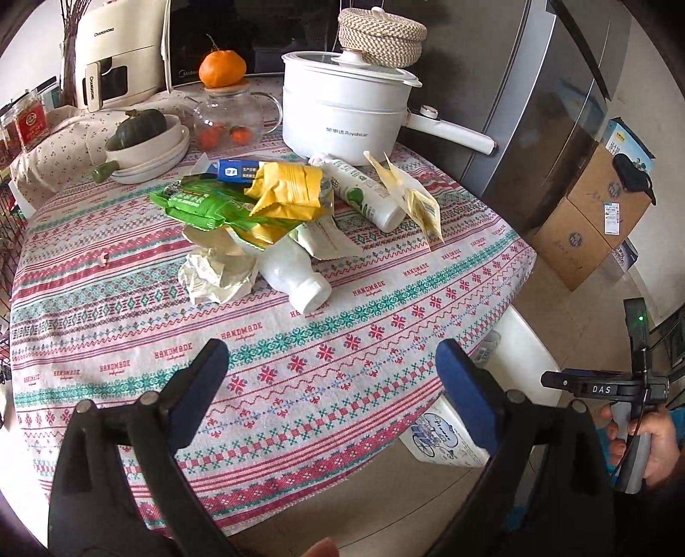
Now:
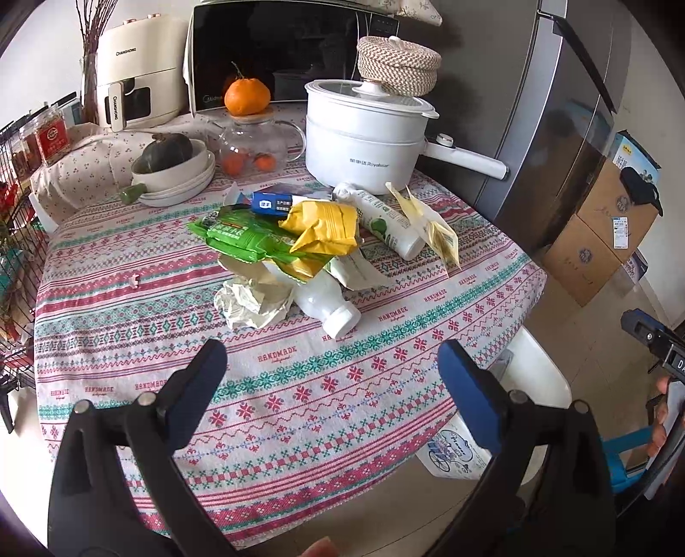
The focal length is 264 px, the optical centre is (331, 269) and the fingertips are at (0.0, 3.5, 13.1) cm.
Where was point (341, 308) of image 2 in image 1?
[308, 280]
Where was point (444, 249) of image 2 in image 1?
[425, 220]
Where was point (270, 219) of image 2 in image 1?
[236, 187]
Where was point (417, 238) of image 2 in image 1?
[396, 207]
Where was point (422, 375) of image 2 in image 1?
[400, 355]
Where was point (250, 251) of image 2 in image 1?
[208, 218]
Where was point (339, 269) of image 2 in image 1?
[307, 237]
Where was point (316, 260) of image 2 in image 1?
[278, 226]
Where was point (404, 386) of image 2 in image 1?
[380, 368]
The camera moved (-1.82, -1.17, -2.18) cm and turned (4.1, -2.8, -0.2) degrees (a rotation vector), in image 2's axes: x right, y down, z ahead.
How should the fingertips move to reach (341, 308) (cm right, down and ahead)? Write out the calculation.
Match in image 1: (308, 280)
Lens distortion: small
Corrected for the turn = (308, 280) rotated by (-4.1, 2.8, 0.2) degrees = (321, 299)
Parallax in x = 321 − 341 = -20 px
Pixels from centre = 321 − 331 = -10 px
Depth = (focal length × move right − pixels from centre × move ahead) / parallax = (264 × (-1.82) − (-10) × (-2.18)) / (-20) = (-480.48 − 21.8) / (-20) = -502.28 / (-20) = 25.1 cm
Right of the camera = (x − centre x) × depth / focal length = (341 − 331) × 25.1 / 264 = 1.0 cm
Down from the camera = (y − centre y) × depth / focal length = (308 − 269) × 25.1 / 264 = 3.7 cm
Offset = (right, down, depth) − fingertips = (1.0, 3.7, 25.1) − (0.0, 3.5, 13.1) = (1.0, 0.2, 12.0) cm
If I closed now, would that point be between the fingertips? no
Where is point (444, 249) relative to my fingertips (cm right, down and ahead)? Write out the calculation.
Match in image 1: (425, 220)
Lens distortion: too large to triangulate
Depth by eye ≈ 31.2 cm
Right of the camera ≈ 14.4 cm
Down from the camera ≈ -2.6 cm
Offset = (right, down, depth) − fingertips = (14.4, -2.6, 31.2) − (0.0, 3.5, 13.1) = (14.4, -6.1, 18.1) cm
If I closed now, would that point be between the fingertips? no
